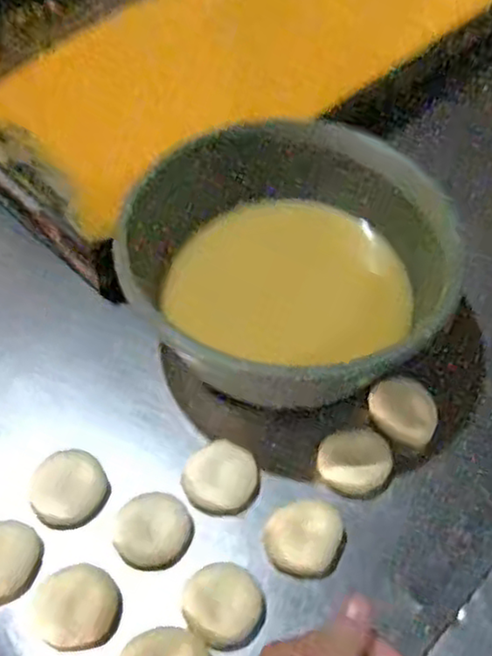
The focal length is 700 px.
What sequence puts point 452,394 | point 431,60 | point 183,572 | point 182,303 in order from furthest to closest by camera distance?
1. point 431,60
2. point 182,303
3. point 452,394
4. point 183,572

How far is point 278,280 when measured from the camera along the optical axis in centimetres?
73.1

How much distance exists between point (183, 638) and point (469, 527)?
0.862ft

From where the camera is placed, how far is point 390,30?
1.129 metres

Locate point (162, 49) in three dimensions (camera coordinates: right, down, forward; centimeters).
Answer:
(-12.0, -40.3, 107.4)

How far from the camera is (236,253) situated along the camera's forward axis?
2.379 feet

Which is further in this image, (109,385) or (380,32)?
(380,32)

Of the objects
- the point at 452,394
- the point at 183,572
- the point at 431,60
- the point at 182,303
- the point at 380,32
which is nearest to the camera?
the point at 183,572

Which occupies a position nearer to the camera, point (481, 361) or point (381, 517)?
point (381, 517)

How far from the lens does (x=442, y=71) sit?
32.44 inches

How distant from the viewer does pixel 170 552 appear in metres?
0.555

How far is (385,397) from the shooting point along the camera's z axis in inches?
25.19

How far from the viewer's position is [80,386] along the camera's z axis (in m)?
0.671

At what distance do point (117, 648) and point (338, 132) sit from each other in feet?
1.731

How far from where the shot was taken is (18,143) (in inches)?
35.11

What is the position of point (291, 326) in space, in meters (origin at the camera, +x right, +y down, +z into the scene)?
(0.048, 0.000, 0.735)

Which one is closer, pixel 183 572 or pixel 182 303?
pixel 183 572

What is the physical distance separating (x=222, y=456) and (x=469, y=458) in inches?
9.01

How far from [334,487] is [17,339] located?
1.124 ft

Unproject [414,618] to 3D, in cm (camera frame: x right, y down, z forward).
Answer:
(13.6, 23.4, 53.9)

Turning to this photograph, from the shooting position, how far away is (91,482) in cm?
58.4

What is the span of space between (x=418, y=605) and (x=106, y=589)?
0.822 feet

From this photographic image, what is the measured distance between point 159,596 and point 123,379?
220mm
